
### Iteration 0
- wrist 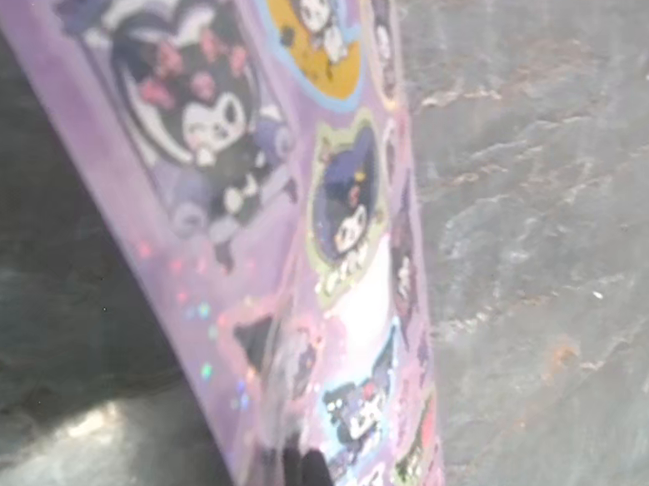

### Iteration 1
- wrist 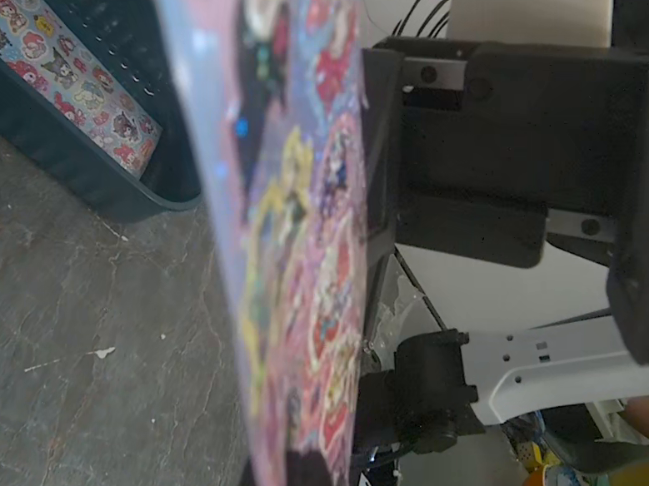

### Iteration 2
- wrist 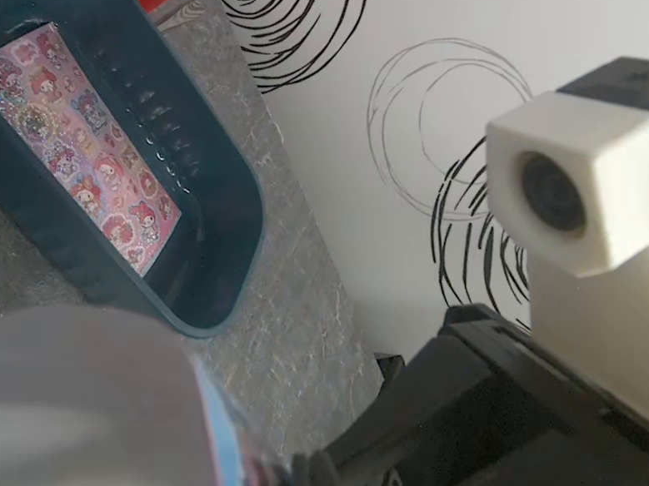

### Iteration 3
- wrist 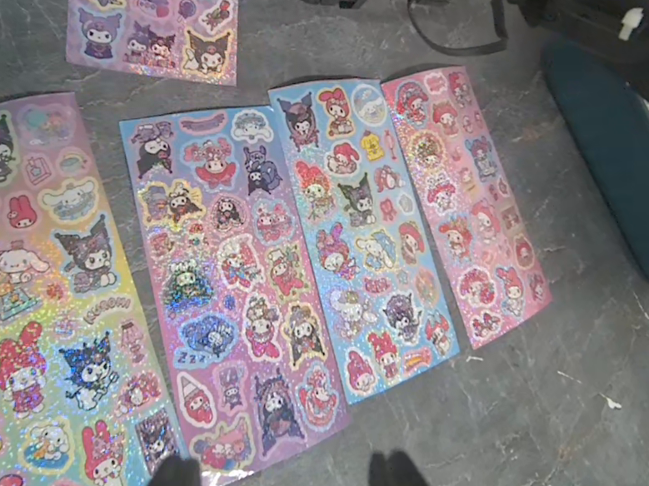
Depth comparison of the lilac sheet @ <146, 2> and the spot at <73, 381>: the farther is the lilac sheet @ <146, 2>.
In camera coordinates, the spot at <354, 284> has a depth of 12.8 in.
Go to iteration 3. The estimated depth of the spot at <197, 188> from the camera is 11.1 in.
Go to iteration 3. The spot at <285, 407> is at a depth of 11.5 in.
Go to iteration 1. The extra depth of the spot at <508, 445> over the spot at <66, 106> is 23.4 in.
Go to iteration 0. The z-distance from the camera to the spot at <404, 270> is 5.3 in.
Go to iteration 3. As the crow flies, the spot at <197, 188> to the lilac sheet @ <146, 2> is 4.0 in.
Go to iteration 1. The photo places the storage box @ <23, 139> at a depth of 14.3 in.
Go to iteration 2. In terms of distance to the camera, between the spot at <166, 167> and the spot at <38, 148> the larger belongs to the spot at <166, 167>.
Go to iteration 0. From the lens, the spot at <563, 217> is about 7.1 in away.
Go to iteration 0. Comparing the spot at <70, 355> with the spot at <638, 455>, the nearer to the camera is the spot at <70, 355>.
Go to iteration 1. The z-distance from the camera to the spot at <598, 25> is 6.6 in.
